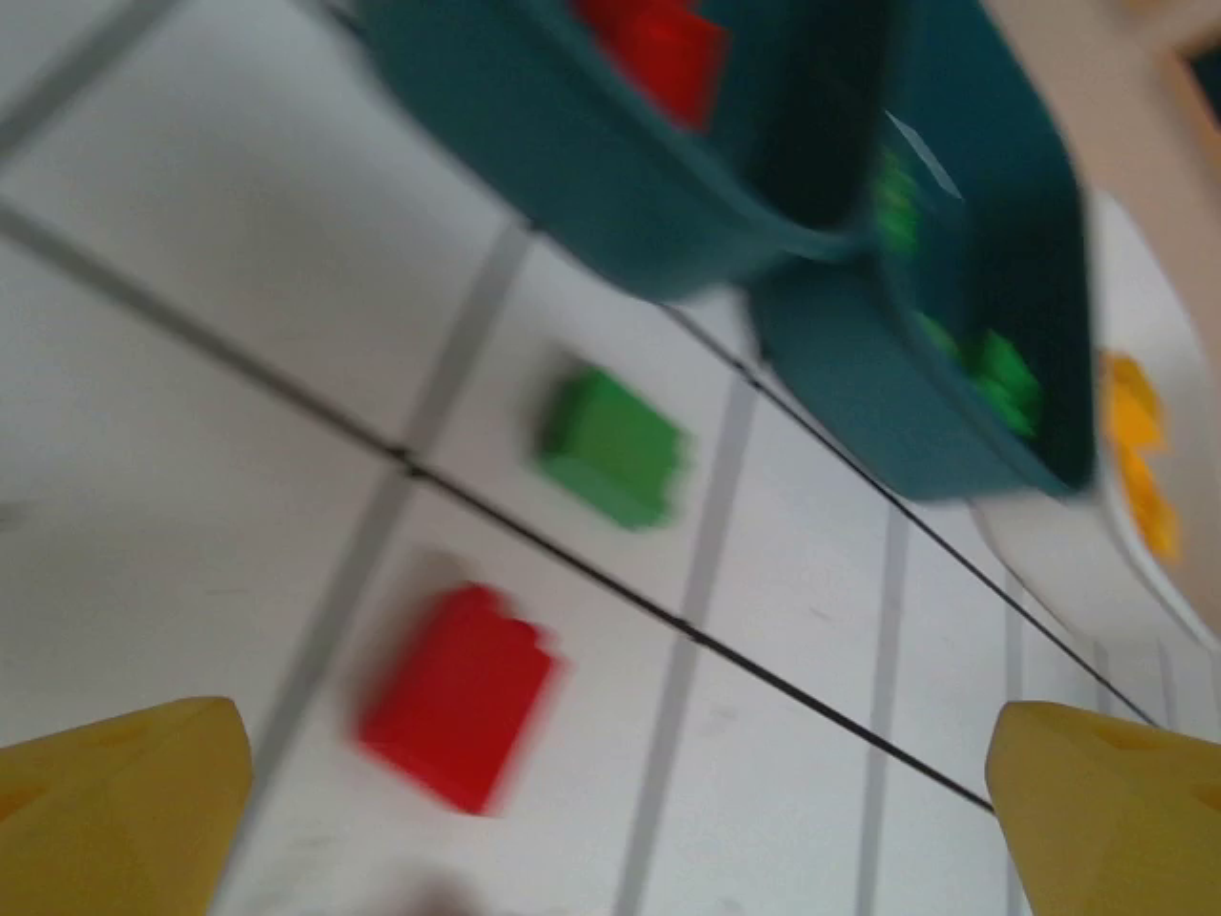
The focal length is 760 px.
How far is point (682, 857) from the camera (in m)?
0.205
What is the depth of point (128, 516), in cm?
14.4
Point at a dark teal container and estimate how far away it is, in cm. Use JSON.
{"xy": [672, 210], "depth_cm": 19.1}
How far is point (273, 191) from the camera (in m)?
0.179
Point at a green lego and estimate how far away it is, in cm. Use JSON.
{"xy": [607, 447], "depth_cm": 20.5}
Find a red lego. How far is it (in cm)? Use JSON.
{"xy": [455, 705], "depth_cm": 15.9}
